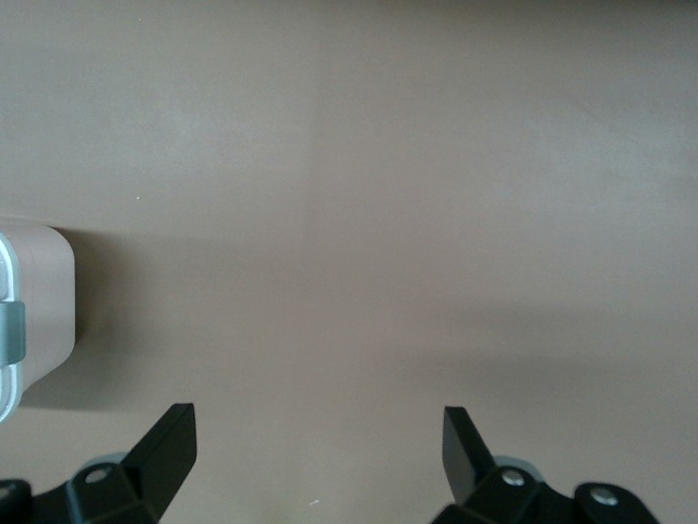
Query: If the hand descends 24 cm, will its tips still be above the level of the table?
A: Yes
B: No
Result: A
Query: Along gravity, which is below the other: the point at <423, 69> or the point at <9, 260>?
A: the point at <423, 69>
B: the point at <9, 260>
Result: A
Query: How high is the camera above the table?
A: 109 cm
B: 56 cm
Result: B
